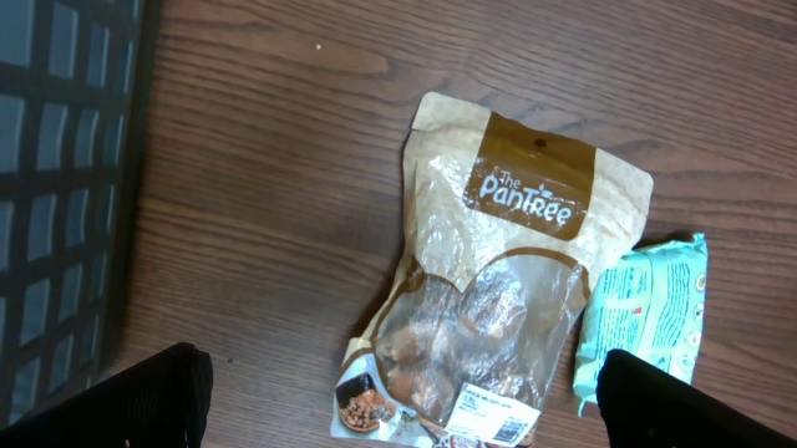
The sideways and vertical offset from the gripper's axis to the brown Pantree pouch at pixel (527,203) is 7.5 cm right and 2.0 cm down.
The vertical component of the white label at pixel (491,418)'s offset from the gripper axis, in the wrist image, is 14.6 cm down.
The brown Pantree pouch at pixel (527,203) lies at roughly 23.5 cm from the camera.
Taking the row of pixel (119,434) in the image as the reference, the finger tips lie above it.
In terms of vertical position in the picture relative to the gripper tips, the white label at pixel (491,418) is further down.
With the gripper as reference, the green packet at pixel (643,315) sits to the right.
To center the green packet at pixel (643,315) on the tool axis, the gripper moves 15.6 cm right and 9.3 cm down.
